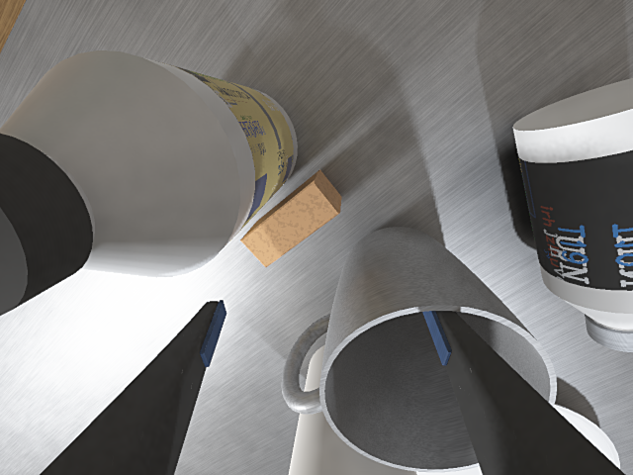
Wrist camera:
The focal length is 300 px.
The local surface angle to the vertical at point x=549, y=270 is 3 degrees.
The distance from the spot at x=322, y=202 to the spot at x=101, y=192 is 107 millimetres.
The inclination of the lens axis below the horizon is 67 degrees.
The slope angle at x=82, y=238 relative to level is 90 degrees.
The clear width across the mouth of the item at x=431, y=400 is 84 millimetres.
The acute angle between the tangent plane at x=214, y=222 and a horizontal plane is 56 degrees.
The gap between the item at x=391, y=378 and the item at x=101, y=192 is 54 millimetres.
